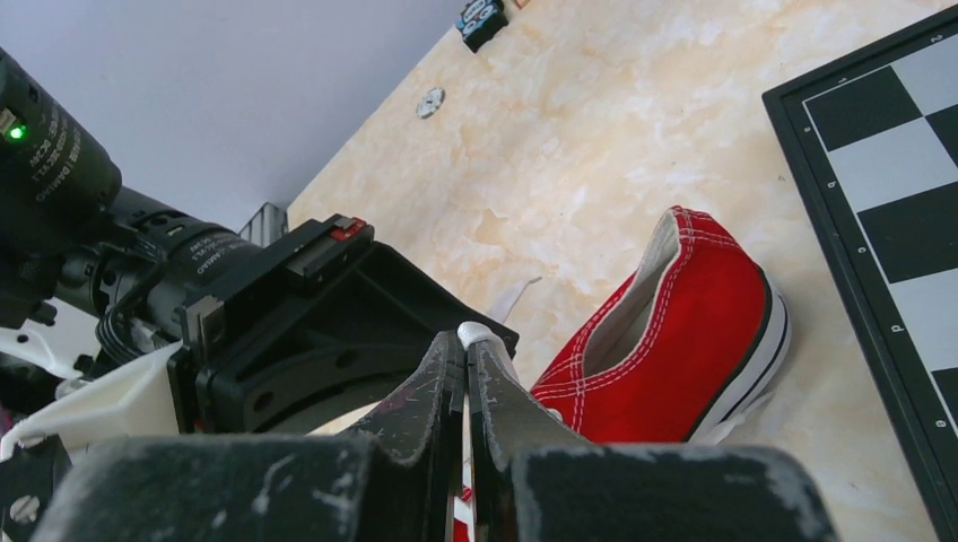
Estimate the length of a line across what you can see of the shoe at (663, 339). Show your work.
Physical size ≈ 7.6 cm
Endpoints: (609, 298), (749, 404)
Size in pixels = √((749 − 609)² + (404 − 298)²) = 176 px
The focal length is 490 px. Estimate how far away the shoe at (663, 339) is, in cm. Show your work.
Distance from the camera = focal length × physical size ÷ size in pixels = 490 × 7.6 ÷ 176 = 21.2 cm
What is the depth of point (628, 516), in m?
0.03
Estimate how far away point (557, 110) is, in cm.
39.9
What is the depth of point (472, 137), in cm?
46.1
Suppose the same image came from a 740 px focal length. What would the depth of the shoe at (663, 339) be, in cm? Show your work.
Distance from the camera = focal length × physical size ÷ size in pixels = 740 × 7.6 ÷ 176 = 32.0 cm
